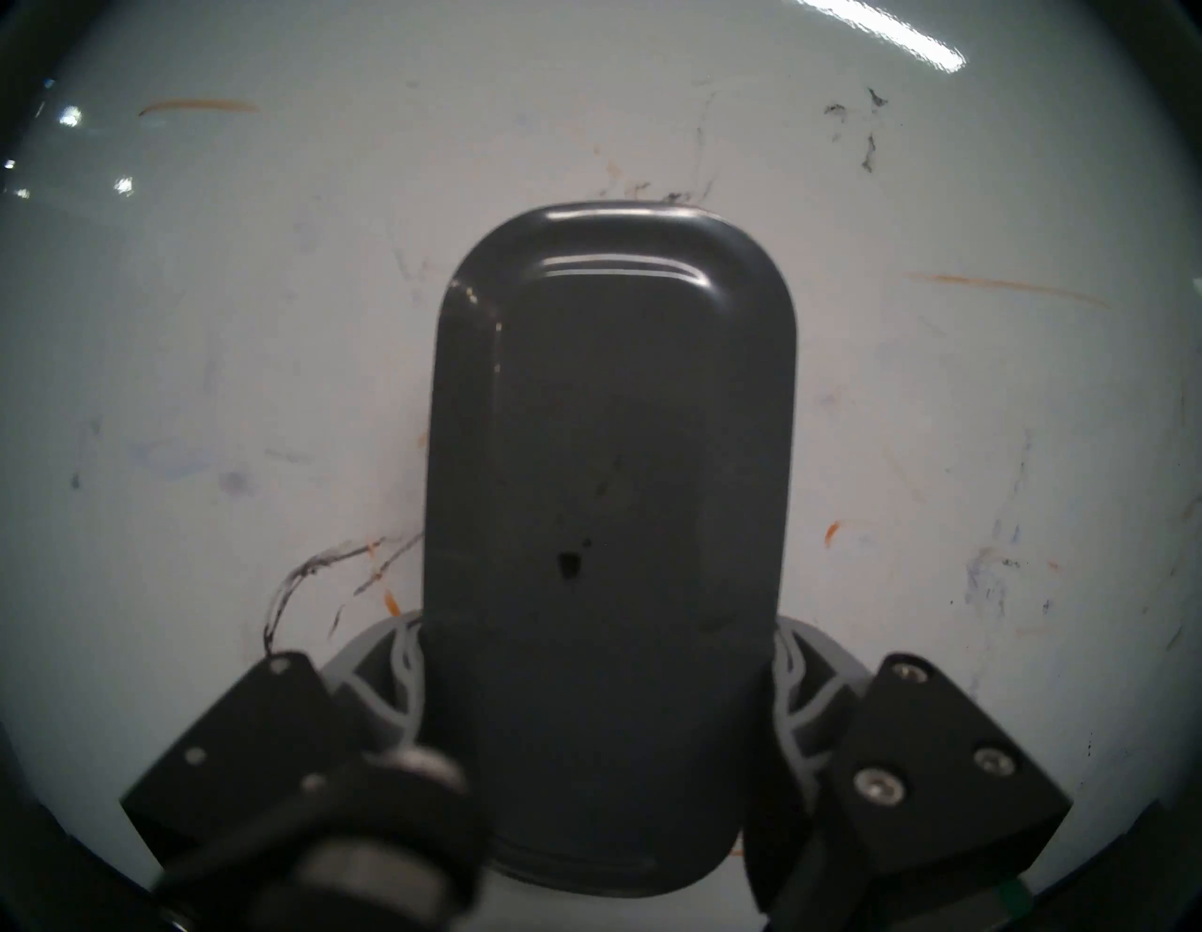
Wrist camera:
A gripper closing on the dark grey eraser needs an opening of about 7.0 centimetres.
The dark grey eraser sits 8.4 centimetres from the camera.
